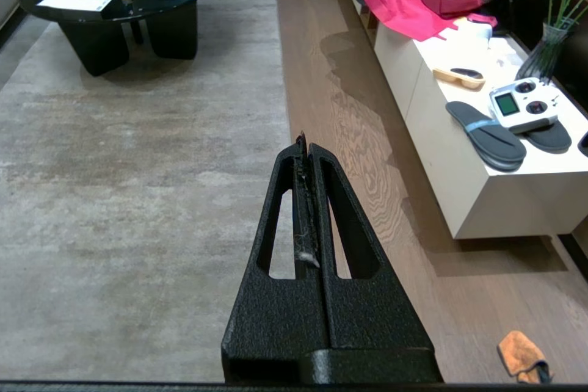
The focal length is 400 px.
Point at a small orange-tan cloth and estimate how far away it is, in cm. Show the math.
Location: (521, 356)
Opposite edges: (505, 369), (541, 351)
Size in pixels = √((541 − 505)² + (369 − 351)²) = 40 px
Real size ≈ 10.2 cm
Depth = focal length × real size ÷ size in pixels = 400 × 10.2 ÷ 40 = 102.0 cm
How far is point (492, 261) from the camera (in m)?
1.268
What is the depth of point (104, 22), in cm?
159.1
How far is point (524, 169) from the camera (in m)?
1.009
